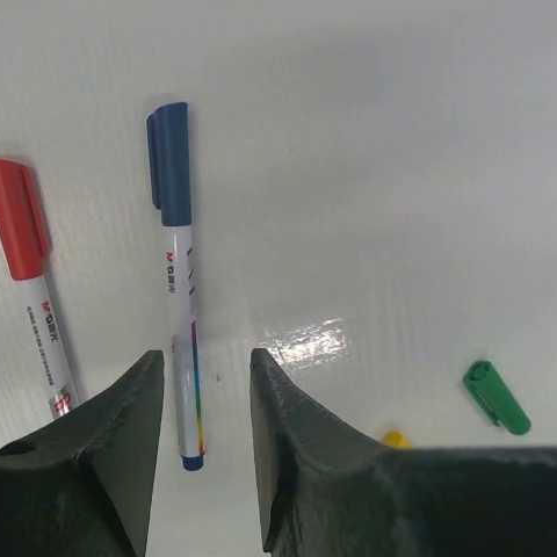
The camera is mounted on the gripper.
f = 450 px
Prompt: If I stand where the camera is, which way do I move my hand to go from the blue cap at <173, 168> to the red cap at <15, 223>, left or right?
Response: left

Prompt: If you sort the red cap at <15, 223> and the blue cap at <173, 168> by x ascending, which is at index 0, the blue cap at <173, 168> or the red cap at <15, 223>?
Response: the red cap

